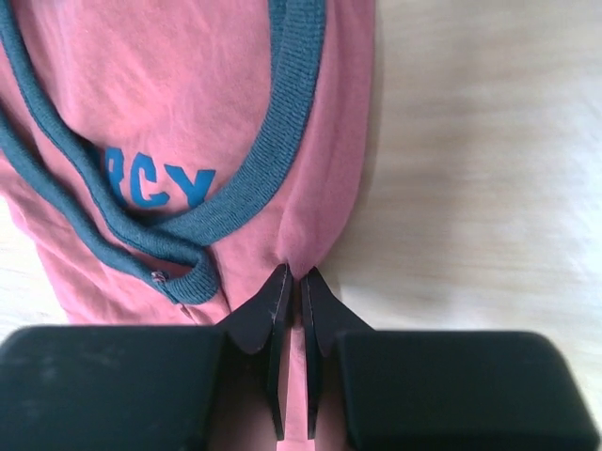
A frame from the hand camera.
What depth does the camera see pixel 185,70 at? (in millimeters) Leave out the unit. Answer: 135
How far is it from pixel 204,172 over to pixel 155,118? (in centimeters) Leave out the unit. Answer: 3.1
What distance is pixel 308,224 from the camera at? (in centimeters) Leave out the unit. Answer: 13.1
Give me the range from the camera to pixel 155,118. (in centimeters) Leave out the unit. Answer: 15.2
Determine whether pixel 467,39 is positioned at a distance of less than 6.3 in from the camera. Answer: Yep
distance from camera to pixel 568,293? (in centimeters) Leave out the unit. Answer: 10.9
